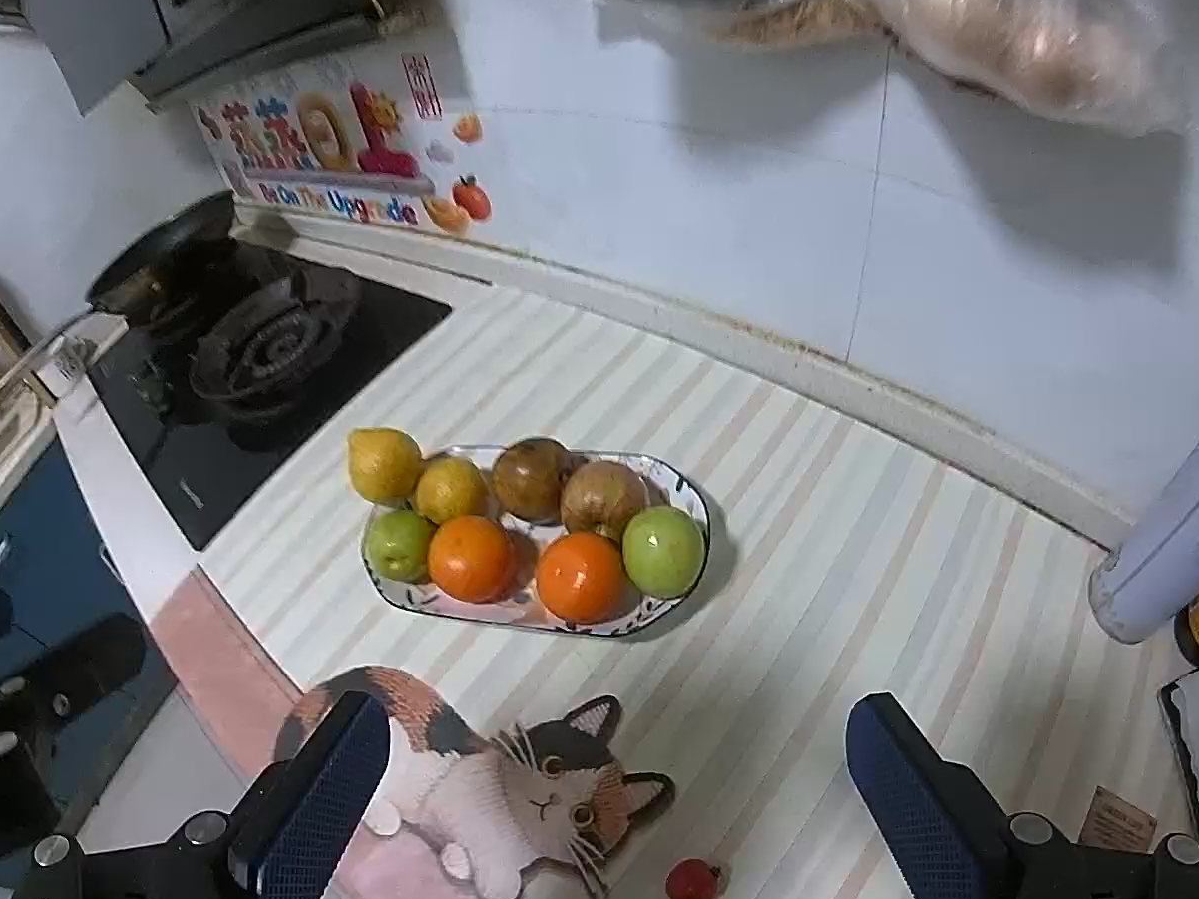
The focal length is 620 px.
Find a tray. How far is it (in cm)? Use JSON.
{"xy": [522, 610], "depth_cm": 45.1}
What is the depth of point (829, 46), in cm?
28.9
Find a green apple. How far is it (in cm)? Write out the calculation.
Pixel: (666, 551)
Edges: (663, 505), (663, 598)
Span in pixels = 598 - 505 = 93 px
Actual span ≈ 6.1 cm
Distance from the camera = focal length × actual span / span in pixels = 620 × 6.1 / 93 = 40.7 cm
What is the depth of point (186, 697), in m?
1.300
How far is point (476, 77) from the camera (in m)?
0.468
